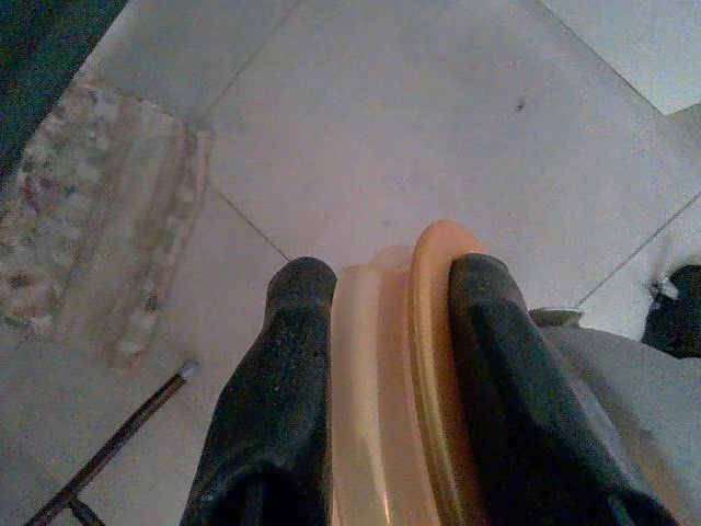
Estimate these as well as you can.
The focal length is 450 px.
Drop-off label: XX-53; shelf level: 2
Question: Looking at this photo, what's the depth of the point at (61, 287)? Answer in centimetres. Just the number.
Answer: 66.2

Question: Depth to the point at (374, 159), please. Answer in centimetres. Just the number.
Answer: 62.4

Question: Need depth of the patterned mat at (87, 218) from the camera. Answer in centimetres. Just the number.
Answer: 64.7

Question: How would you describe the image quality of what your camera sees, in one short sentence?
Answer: The image is dim, grainy and somewhat soft.

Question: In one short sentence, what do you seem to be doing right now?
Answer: I seem to be gripping a smooth, peach-coloured plastic item between my two dark fingers and holding it above a tiled floor.

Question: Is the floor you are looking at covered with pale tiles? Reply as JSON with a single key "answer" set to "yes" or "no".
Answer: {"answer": "yes"}

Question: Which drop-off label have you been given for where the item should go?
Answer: XX-53

